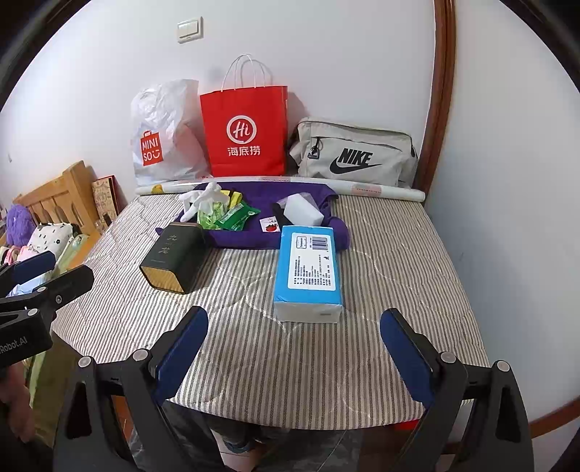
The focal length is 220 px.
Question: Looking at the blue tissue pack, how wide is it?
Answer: Something like 8.7cm.

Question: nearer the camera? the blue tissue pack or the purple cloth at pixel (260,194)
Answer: The blue tissue pack is closer to the camera.

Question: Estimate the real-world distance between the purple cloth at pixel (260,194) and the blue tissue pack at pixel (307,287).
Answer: Around 34.1cm, point to point.

